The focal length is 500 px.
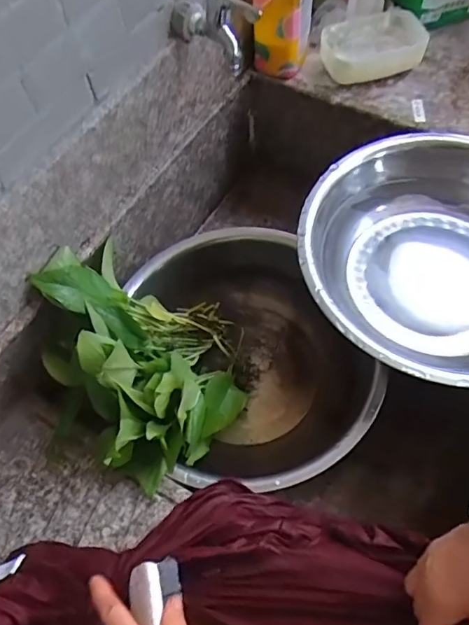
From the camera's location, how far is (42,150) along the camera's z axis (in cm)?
52.6

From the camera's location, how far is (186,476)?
0.58 meters

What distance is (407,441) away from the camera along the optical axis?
63.3 centimetres

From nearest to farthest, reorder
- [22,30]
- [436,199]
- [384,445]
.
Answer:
1. [22,30]
2. [384,445]
3. [436,199]

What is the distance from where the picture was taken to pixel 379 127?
74.6cm

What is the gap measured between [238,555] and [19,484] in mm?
299

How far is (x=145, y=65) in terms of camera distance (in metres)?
0.59

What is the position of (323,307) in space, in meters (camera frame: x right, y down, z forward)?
(0.101, -0.006, 0.568)

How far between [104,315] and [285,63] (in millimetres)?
462

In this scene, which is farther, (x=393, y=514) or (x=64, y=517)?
(x=393, y=514)

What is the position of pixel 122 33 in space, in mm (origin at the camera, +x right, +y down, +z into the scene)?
(-123, -308, 553)

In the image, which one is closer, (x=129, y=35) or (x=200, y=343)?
(x=129, y=35)

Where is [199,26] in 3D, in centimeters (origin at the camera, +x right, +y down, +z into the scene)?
(-4.2, -34.6, 60.6)

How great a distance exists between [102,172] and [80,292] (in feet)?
0.49

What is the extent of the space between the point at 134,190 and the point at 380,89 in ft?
1.29

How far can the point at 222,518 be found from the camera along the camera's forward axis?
0.53 m

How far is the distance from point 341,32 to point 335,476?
2.123 ft

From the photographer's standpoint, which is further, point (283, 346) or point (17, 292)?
point (283, 346)

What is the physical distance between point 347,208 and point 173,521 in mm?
450

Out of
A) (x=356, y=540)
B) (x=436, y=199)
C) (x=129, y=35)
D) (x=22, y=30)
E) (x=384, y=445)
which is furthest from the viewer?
(x=436, y=199)

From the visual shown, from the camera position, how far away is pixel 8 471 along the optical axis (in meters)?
0.63

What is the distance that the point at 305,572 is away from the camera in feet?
1.57

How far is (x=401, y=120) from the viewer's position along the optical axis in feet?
2.36
